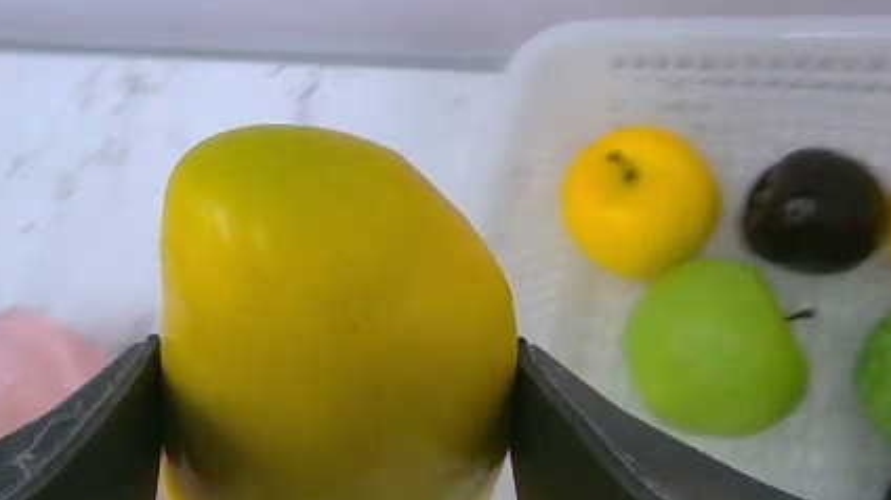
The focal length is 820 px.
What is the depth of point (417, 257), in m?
0.122
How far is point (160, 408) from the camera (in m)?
0.136
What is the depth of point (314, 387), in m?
0.119
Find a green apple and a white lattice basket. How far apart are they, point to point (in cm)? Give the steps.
Green apple: at (711, 345), depth ≈ 34.4 cm
White lattice basket: at (883, 91), depth ≈ 38.5 cm
Gap in the image plane ≈ 15.3 cm
Depth gap = 38.5 − 34.4 = 4.1 cm
Straight-line distance = √(gap in the image plane² + depth gap²) = √(15.3² + 4.1²) = 15.8 cm
